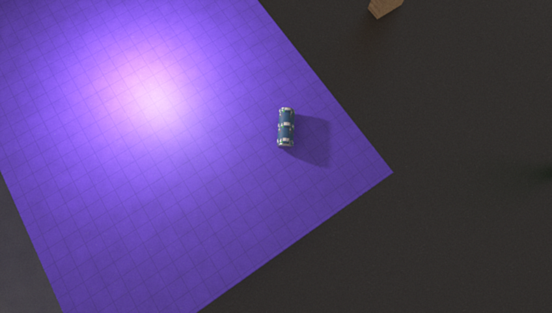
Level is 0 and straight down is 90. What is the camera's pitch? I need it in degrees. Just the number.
76
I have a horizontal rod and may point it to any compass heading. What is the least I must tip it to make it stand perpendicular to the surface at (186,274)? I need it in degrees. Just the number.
90
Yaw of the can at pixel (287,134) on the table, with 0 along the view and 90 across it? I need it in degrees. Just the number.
3
